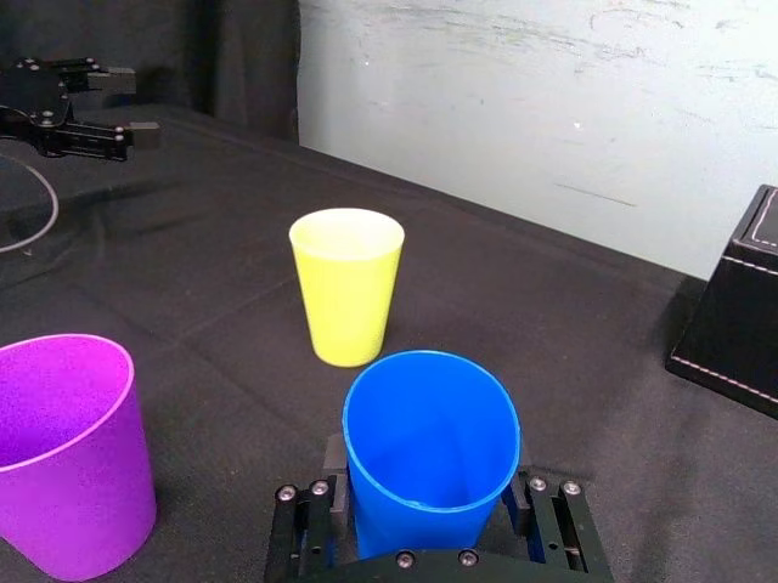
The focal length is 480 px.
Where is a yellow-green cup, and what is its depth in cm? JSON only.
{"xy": [331, 276], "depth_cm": 25.0}
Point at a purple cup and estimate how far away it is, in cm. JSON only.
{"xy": [77, 488], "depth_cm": 15.2}
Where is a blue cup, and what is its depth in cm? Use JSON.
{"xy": [430, 424], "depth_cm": 18.4}
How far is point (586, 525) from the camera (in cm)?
14.2
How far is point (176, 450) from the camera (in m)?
0.24
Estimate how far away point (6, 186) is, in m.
0.49
